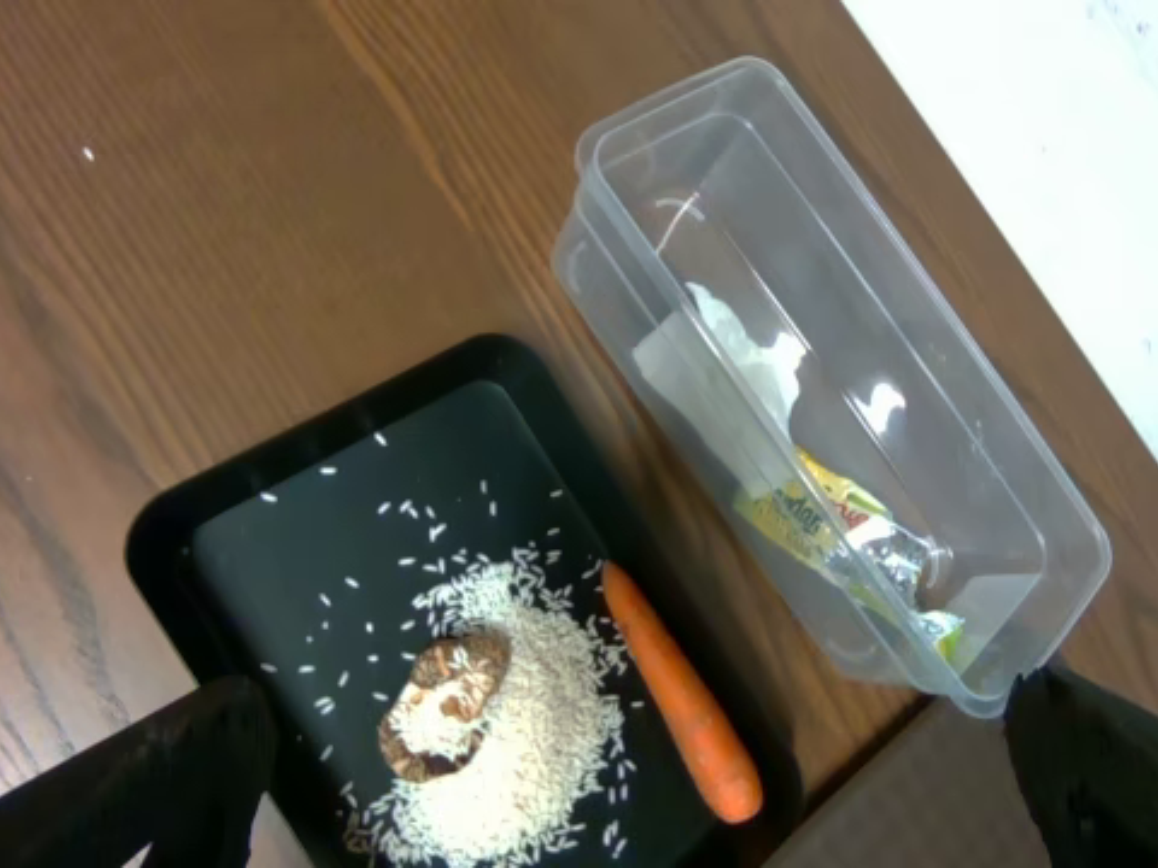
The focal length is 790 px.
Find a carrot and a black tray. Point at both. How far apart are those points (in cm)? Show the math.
Carrot: at (715, 755), depth ≈ 36.8 cm
Black tray: at (237, 555), depth ≈ 34.0 cm
Gap across the image ≈ 23.2 cm
Depth gap = 36.8 - 34.0 = 2.8 cm
Total distance = √(gap across the image² + depth gap²) = √(23.2² + 2.8²) = 23.4 cm
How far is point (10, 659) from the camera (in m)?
0.301
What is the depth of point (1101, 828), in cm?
8.1
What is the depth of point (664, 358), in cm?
38.4
